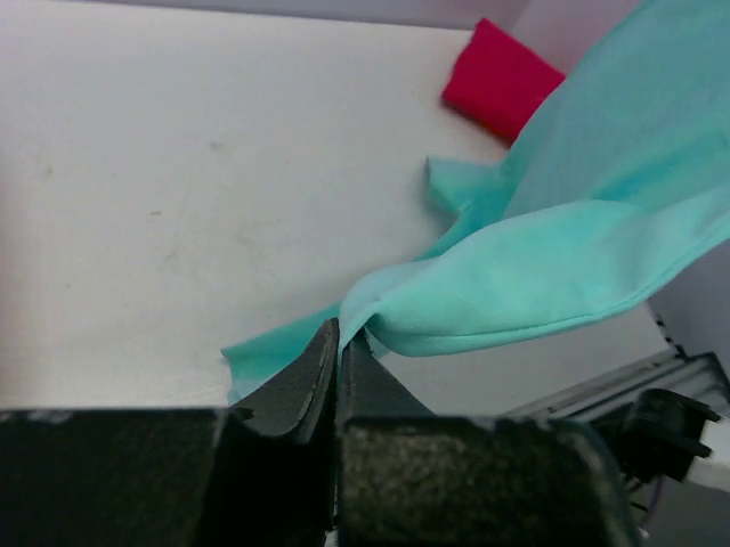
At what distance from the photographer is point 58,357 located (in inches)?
17.14

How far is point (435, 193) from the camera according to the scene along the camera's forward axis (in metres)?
0.681

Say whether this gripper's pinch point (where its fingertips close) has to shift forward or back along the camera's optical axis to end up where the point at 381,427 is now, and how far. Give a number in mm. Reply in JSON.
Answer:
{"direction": "back", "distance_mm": 117}

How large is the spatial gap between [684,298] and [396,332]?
31.58 inches

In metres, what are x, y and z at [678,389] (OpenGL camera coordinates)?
(0.488, -0.171, -0.686)

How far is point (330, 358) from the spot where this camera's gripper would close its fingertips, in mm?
42

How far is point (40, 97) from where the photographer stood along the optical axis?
0.540 metres

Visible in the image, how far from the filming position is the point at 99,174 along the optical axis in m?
0.524

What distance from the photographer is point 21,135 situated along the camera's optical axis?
1.682 feet

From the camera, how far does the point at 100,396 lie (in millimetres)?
433

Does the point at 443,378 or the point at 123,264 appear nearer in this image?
the point at 123,264

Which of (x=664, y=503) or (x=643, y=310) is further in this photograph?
(x=643, y=310)

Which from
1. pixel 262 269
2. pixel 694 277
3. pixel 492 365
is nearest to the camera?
pixel 262 269

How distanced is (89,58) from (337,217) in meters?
0.386

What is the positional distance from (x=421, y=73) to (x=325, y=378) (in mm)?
806

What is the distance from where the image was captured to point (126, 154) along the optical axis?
546mm

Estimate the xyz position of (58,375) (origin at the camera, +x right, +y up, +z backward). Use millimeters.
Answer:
(-294, -94, -429)

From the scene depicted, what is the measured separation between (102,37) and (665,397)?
842mm

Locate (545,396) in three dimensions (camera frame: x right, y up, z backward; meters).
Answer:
(0.247, -0.158, -0.601)

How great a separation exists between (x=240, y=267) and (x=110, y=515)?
1.715 feet

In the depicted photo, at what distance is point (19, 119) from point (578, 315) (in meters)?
0.632

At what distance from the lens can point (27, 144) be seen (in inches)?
20.12

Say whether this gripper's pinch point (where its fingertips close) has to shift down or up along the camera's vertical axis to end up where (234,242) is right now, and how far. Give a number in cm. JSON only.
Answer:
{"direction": "up", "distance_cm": 6.2}

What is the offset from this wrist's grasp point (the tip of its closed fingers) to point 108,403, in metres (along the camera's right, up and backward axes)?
(-0.242, -0.105, -0.284)

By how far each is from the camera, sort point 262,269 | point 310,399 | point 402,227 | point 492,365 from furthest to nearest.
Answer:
point 402,227 > point 492,365 > point 262,269 > point 310,399

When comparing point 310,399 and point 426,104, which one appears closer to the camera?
point 310,399

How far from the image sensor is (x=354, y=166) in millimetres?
656
